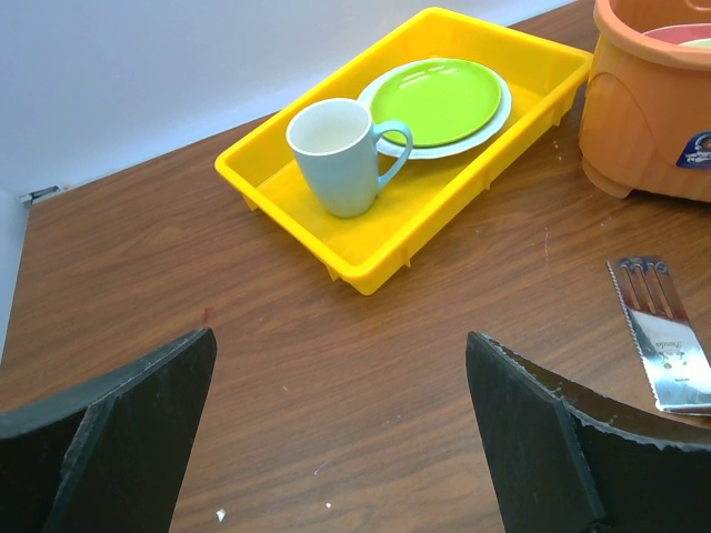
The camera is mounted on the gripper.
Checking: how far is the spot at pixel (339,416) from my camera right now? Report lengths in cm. The depth is 36.3 cm.
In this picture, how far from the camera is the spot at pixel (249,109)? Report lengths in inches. It's 25.1 in away.
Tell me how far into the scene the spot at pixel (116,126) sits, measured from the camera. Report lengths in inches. Looks like 23.5 in.
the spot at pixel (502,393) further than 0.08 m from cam Yes
